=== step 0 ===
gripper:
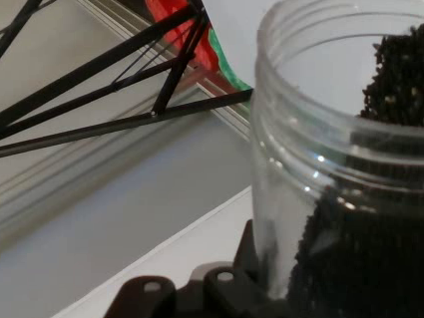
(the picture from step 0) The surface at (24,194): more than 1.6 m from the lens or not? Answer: no
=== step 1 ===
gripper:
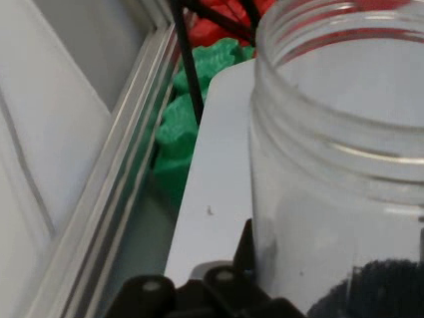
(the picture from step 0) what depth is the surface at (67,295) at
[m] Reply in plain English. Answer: The estimated depth of the surface at (67,295) from the camera is 0.893 m.
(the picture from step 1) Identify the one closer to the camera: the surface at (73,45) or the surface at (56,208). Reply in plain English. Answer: Of the surface at (73,45) and the surface at (56,208), the one in front from the camera's view is the surface at (56,208).
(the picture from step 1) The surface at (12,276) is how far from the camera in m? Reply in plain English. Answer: Judging by eye, the surface at (12,276) is 0.715 m from the camera.
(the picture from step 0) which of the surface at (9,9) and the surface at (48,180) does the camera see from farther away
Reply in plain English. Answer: Comparing the surface at (9,9) with the surface at (48,180), the object at greater depth is the surface at (9,9).
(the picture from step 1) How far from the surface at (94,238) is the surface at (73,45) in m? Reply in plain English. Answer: In the real scene, the surface at (73,45) and the surface at (94,238) are separated by 0.342 m, point to point.
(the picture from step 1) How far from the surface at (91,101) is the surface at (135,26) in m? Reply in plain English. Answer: A string stretched from the surface at (135,26) to the surface at (91,101) would measure 0.246 m.
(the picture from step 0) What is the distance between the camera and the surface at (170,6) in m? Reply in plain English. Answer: The distance from the camera to the surface at (170,6) is 1.122 m.
